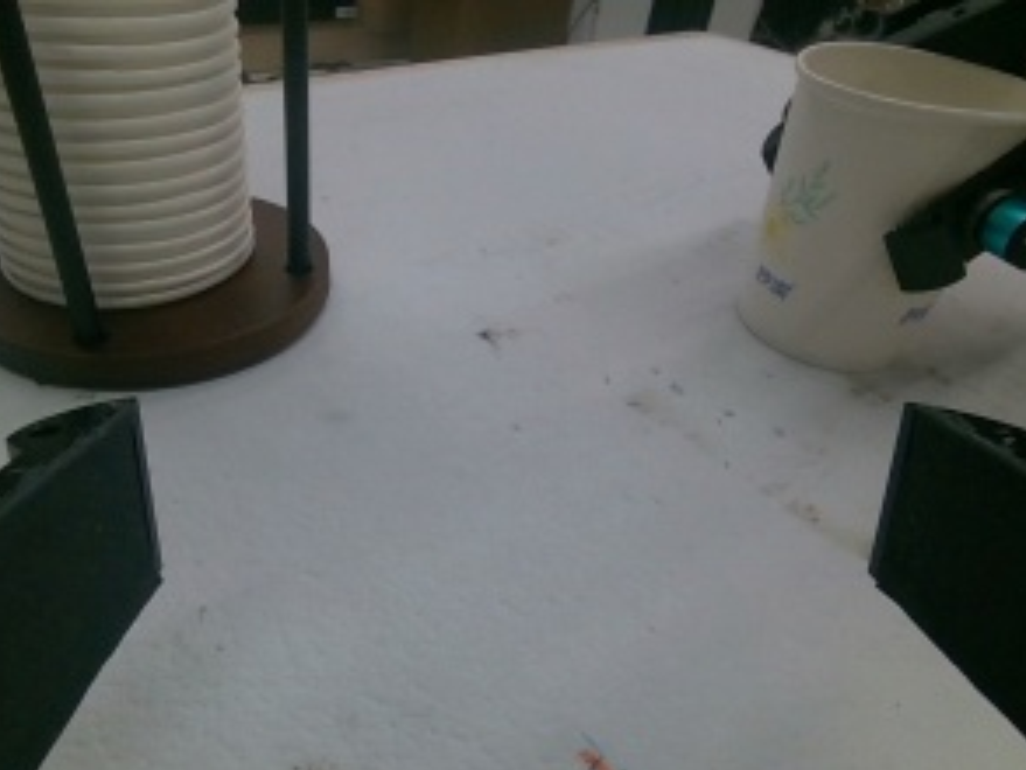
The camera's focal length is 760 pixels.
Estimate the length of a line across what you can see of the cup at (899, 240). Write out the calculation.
Actual size ≈ 9.7 cm
Edges: (867, 370), (945, 58)
Size in the image = √((945 - 867)² + (370 - 58)²) = 322 px
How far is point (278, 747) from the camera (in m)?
0.128
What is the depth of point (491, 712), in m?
0.136
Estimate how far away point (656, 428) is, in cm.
20.6
